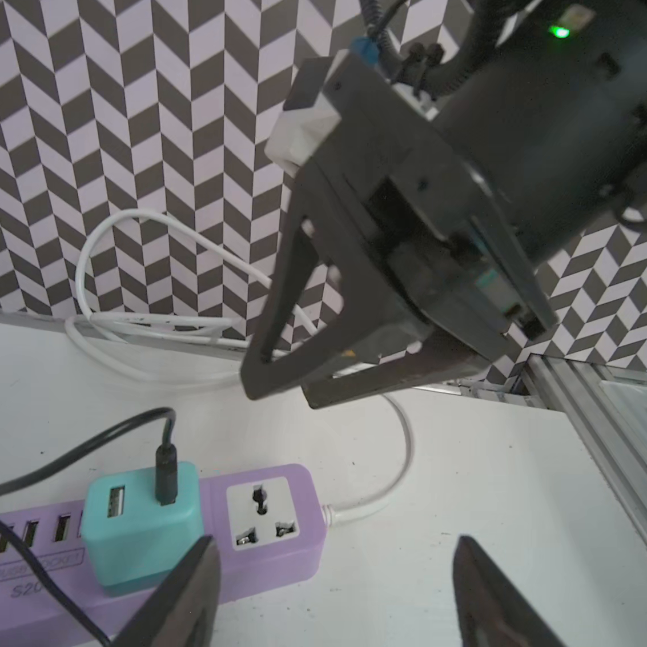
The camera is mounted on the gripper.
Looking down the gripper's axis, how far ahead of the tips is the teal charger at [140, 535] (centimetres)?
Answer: 3.5 centimeters
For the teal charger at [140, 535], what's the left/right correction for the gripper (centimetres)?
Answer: 6.6 centimeters to the left
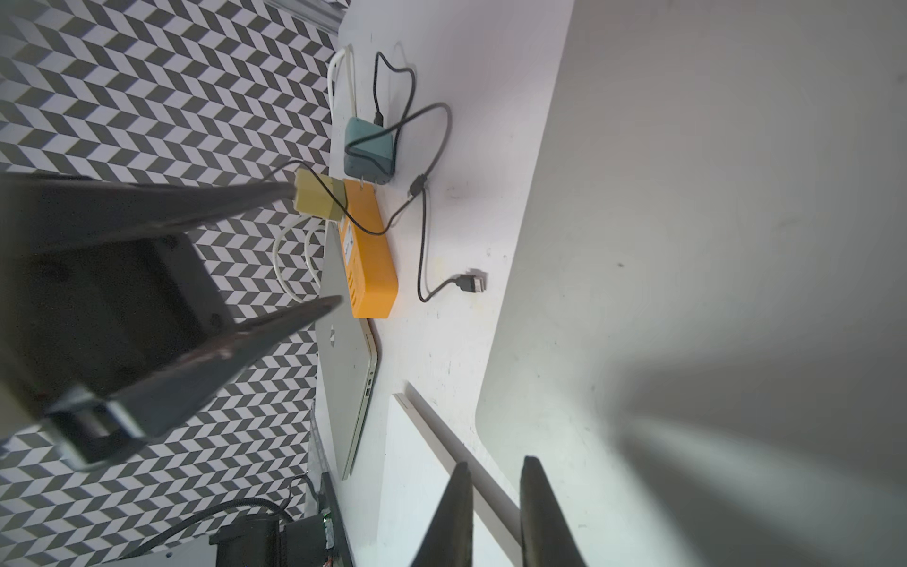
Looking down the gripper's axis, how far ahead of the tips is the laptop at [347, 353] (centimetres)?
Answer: 24.6 centimeters
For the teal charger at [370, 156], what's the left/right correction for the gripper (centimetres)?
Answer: 9.9 centimeters to the left
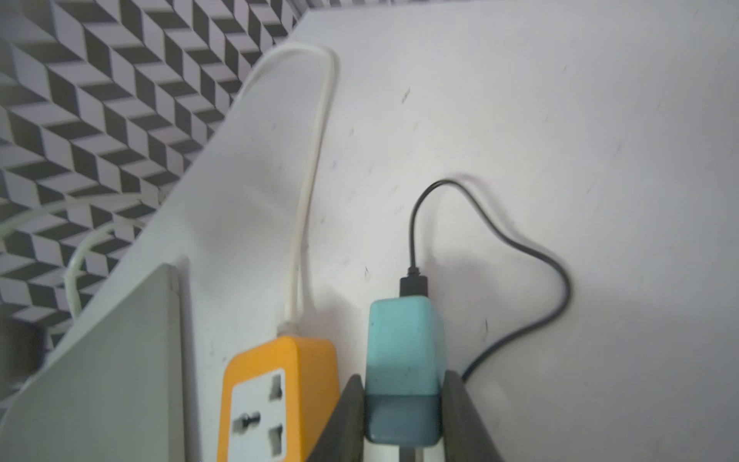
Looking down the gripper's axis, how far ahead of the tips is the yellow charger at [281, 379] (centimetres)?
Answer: 1.7 centimeters
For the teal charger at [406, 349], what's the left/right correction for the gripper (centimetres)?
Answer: 0.3 centimeters to the right
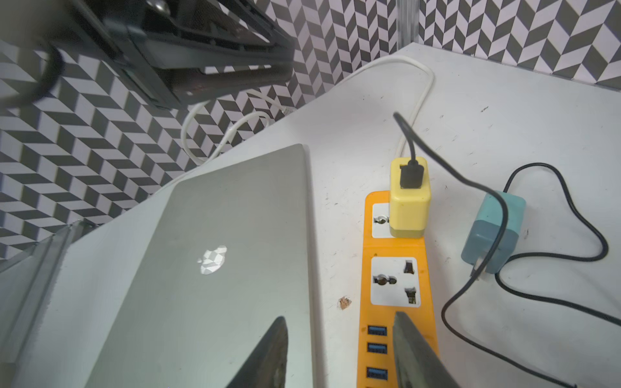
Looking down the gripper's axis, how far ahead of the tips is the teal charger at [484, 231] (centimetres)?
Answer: 6.7 centimeters
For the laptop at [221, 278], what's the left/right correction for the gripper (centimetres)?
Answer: 11.0 centimeters to the left
